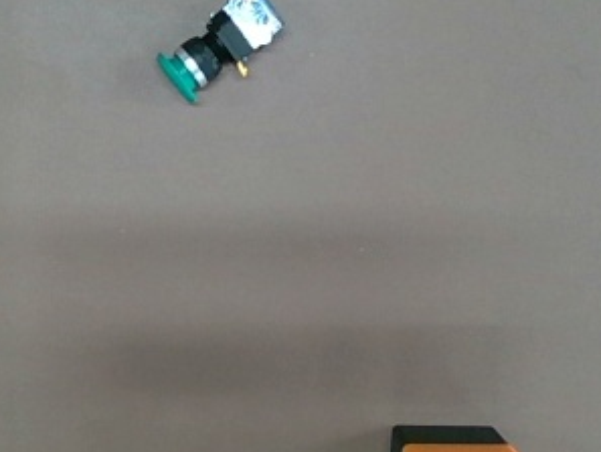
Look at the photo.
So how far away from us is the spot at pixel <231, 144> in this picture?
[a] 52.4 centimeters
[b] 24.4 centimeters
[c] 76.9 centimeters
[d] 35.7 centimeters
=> [a]
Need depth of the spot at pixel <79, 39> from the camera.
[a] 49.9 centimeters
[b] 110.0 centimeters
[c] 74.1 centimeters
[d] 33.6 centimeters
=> [a]
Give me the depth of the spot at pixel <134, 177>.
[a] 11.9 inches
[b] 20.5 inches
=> [b]
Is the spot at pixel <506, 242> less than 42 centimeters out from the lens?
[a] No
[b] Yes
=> [a]
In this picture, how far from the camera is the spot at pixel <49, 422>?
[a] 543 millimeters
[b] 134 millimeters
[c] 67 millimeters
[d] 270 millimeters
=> [a]
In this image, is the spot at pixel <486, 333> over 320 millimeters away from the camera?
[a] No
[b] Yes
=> [b]
